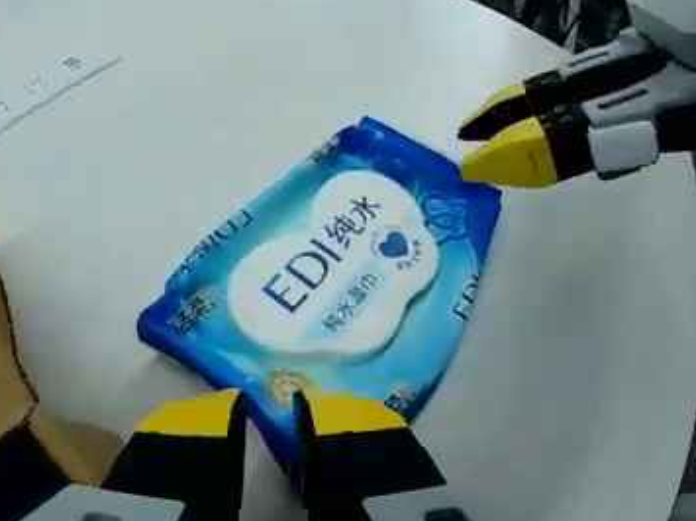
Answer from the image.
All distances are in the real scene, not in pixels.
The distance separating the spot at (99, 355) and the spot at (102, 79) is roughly 24 cm.
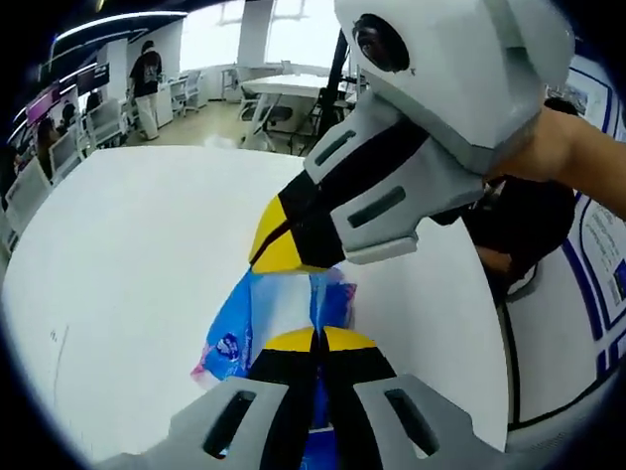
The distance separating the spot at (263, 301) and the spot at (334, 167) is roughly 14 cm.
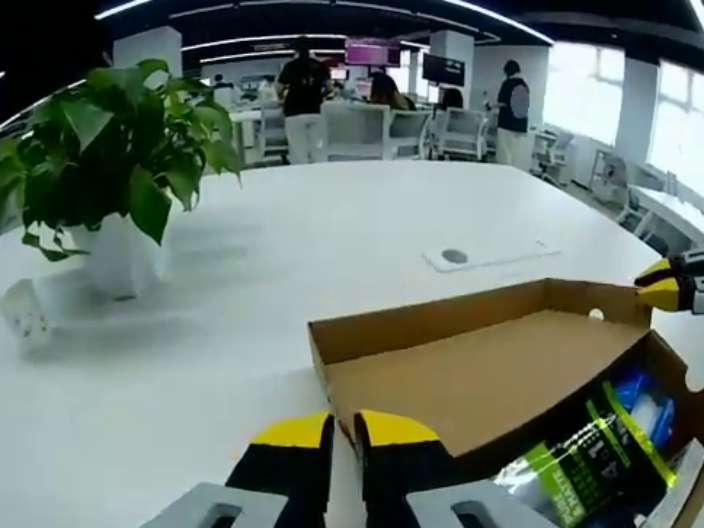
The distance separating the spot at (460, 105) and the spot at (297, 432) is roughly 348 cm.
